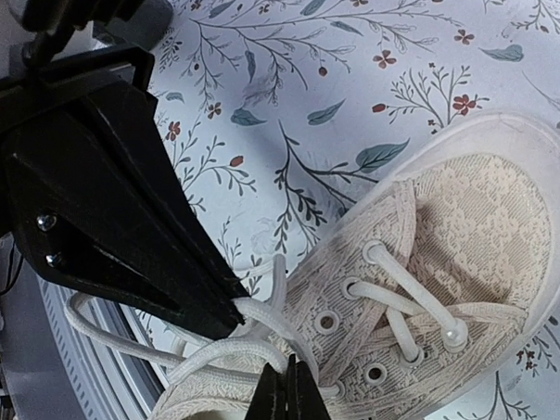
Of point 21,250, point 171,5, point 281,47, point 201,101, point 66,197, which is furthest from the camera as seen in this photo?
point 171,5

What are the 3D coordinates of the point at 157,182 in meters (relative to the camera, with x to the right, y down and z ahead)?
(-0.033, -0.008, 0.082)

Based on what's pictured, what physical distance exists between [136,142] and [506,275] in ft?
0.437

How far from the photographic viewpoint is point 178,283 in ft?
0.255

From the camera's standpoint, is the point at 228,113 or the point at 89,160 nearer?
the point at 89,160

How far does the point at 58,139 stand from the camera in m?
0.065

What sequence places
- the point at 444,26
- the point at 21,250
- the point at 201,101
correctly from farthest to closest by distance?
the point at 201,101, the point at 444,26, the point at 21,250

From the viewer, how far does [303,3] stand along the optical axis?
8.55 inches

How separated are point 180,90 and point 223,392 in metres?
0.248

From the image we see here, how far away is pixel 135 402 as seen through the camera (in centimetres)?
22.3

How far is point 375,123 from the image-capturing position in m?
0.171

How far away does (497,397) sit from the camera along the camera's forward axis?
0.111m

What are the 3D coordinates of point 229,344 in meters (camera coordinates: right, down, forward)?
(-0.015, 0.040, 0.088)

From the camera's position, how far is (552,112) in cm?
12.1

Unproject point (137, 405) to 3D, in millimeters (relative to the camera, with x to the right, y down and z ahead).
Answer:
(-125, 171, 221)

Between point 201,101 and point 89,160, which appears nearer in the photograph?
point 89,160

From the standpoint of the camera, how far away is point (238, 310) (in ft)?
0.282

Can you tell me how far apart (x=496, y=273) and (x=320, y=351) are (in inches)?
2.89

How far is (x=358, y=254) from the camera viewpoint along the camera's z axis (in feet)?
0.373

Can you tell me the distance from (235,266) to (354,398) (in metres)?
0.119

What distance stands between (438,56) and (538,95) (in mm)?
65

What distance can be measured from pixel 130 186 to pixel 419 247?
107 millimetres

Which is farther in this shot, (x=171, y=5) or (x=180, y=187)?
(x=171, y=5)
